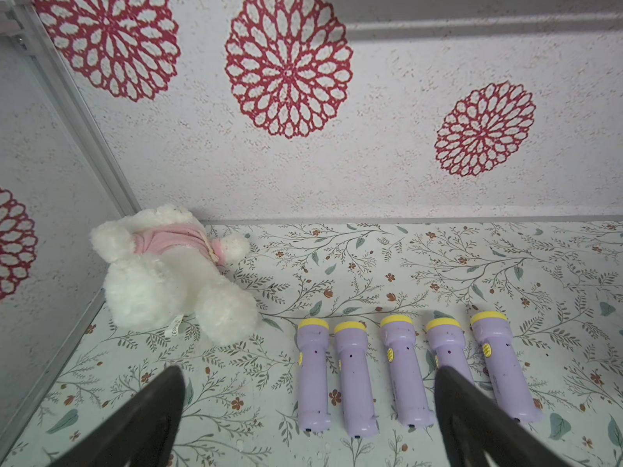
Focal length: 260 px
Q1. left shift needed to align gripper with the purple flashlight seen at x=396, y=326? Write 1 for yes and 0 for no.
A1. 0

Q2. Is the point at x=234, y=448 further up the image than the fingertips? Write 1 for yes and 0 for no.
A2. 0.

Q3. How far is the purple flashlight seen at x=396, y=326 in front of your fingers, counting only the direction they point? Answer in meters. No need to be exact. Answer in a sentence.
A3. Along the tool axis, the purple flashlight seen at x=396, y=326 sits beyond the tool tip by 0.20 meters.

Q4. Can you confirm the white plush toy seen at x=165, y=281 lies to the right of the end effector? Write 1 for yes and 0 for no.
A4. 0

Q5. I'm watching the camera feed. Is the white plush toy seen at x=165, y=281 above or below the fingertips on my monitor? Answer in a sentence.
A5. The white plush toy seen at x=165, y=281 appears above the fingertips in the picture.

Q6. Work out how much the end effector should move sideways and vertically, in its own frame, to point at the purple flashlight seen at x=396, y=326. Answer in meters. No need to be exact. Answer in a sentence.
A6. In the gripper frame, pointing the fingers straight at the purple flashlight seen at x=396, y=326 calls for a shift of 0.11 meters to the right and 0.18 meters down.

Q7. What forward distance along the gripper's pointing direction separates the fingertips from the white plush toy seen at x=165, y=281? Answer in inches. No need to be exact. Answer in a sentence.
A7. Looking down the gripper's axis, the fingertips are behind the white plush toy seen at x=165, y=281 by 6 inches.

